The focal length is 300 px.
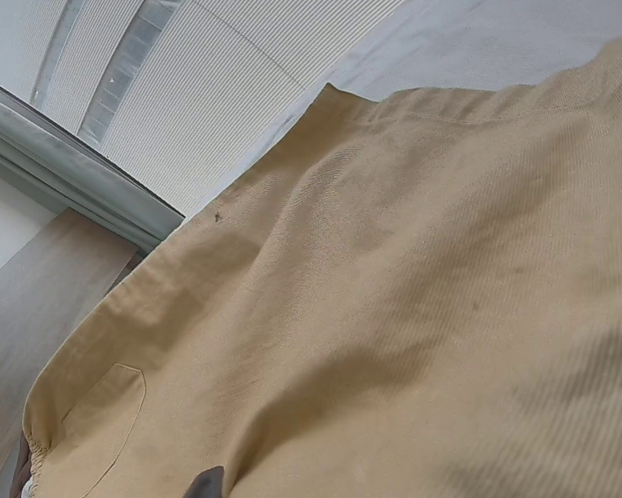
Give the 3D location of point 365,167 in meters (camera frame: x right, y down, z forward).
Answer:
(0.027, -0.039, 0.150)

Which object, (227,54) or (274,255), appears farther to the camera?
(227,54)

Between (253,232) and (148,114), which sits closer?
(253,232)

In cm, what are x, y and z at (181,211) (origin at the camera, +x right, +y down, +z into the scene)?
(-56.1, -18.2, 125.0)

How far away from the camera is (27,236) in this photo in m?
0.894

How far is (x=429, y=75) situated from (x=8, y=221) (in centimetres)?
147.2

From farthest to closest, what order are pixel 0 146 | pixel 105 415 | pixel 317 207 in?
pixel 0 146
pixel 105 415
pixel 317 207

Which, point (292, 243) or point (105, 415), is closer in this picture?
point (292, 243)

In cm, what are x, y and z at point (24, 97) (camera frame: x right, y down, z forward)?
(-122.1, -80.3, 92.6)

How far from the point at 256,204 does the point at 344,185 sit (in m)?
0.075

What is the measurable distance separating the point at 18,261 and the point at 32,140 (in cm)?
50.7

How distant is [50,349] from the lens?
2.189 ft

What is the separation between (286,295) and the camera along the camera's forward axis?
118 mm

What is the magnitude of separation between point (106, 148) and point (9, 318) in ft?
2.730

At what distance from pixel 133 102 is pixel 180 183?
15.16 inches

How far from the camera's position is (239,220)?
20.1 cm

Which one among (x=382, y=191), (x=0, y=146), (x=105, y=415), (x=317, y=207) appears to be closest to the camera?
(x=382, y=191)

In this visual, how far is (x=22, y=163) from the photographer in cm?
88.3

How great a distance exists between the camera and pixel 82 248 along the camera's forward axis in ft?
3.272

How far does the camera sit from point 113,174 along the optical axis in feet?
3.385

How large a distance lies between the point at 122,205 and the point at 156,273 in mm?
1108

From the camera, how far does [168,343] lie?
0.611 ft

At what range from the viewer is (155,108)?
3.410 ft
